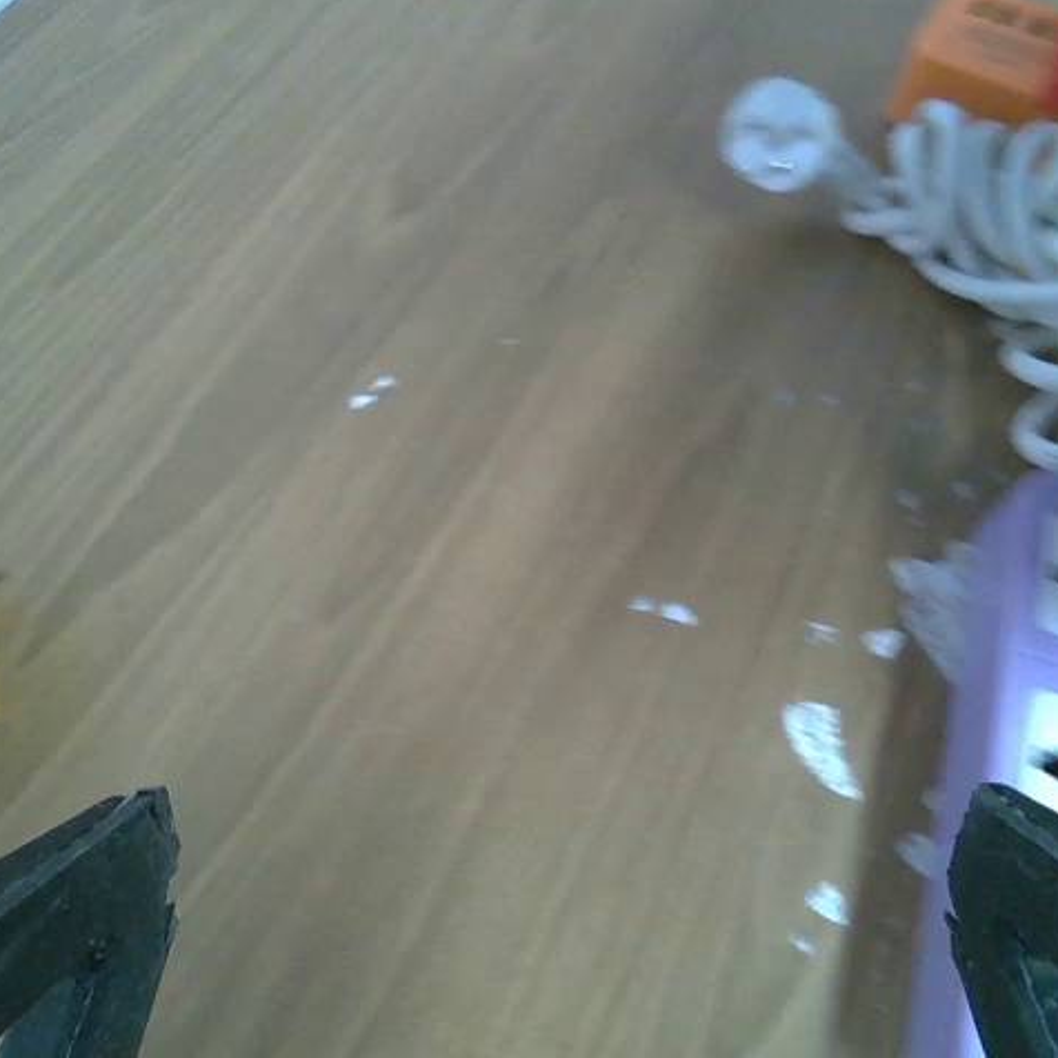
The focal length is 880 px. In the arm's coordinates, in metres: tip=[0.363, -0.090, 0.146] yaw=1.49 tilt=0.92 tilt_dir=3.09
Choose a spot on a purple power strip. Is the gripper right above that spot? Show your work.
Purple power strip: pixel (1016, 663)
Going straight down, the gripper lands at: (582, 923)
Offset right in the picture: about 0.107 m
Offset up in the picture: about 0.054 m
Picture right, in the arm's axes = (cos(yaw), sin(yaw)) = (cos(1.49), sin(1.49)) = (0.081, 0.997)
Picture up, in the arm's axes = (-sin(yaw), cos(yaw)) = (-0.997, 0.081)
Move = offset right * picture right + offset up * picture up = 0.107 * (0.081, 0.997) + 0.054 * (-0.997, 0.081) = (-0.045, 0.111) m
Target = tip + move = (0.363, -0.090) + (-0.045, 0.111) = (0.318, 0.021) m
Length of the move = sqrt((-0.045)^2 + 0.111^2) = 0.120 m
Lined up (within 0.02 m)? 0.120 >= 0.02, so no
